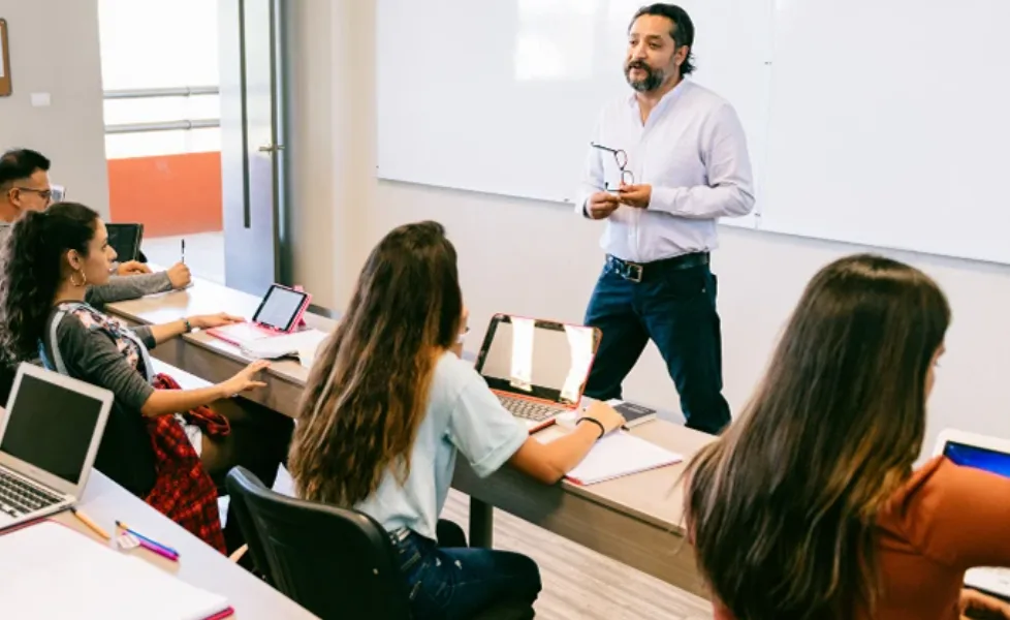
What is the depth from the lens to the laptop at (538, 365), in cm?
258.0
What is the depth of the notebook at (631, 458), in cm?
224.4
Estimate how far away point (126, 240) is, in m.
4.000
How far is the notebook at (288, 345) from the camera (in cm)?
302.0
